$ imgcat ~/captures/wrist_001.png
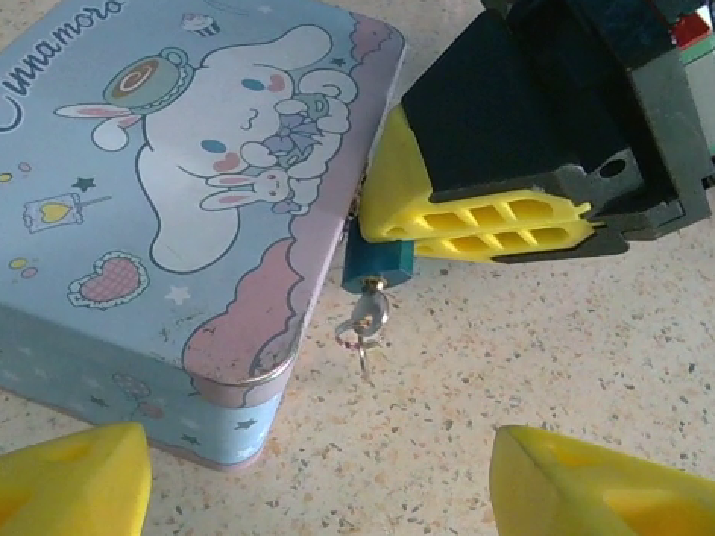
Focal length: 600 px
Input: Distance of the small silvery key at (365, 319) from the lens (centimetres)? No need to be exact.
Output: 20
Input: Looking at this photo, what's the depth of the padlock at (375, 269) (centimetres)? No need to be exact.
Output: 19
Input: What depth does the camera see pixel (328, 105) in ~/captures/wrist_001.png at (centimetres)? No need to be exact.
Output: 21
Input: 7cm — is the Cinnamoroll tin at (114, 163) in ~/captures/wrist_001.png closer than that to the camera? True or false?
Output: false
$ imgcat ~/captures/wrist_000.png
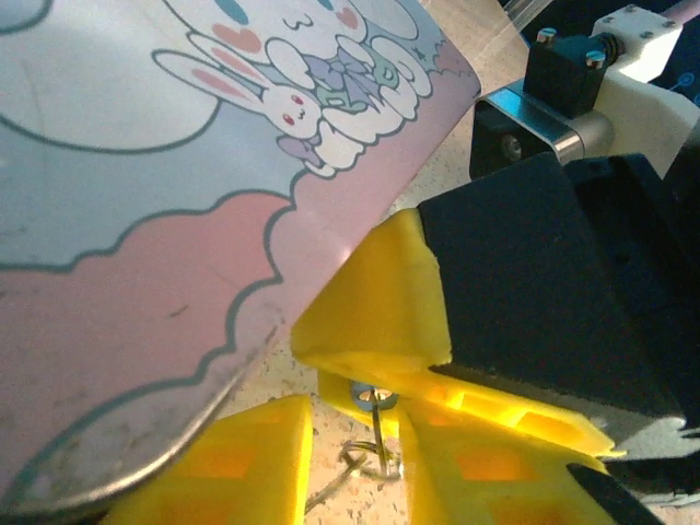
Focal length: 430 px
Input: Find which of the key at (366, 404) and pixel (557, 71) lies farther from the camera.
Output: pixel (557, 71)
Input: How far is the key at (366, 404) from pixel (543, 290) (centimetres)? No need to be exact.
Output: 6
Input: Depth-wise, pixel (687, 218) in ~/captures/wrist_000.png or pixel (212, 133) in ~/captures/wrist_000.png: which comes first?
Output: pixel (212, 133) in ~/captures/wrist_000.png
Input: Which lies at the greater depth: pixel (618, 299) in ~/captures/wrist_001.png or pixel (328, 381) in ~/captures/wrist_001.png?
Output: pixel (618, 299) in ~/captures/wrist_001.png
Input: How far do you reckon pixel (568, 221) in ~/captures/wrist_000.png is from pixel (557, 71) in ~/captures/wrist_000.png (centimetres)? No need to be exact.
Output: 9
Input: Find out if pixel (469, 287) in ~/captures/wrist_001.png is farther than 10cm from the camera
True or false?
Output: true
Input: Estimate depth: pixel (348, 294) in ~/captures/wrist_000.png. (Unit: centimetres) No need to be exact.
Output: 9
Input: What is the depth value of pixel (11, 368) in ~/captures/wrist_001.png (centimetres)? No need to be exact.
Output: 18
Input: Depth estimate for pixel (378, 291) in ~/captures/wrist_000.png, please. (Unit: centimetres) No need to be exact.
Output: 9
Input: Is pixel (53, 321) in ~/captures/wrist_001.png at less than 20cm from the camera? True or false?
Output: true
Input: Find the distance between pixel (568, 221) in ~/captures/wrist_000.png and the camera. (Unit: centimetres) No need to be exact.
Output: 9
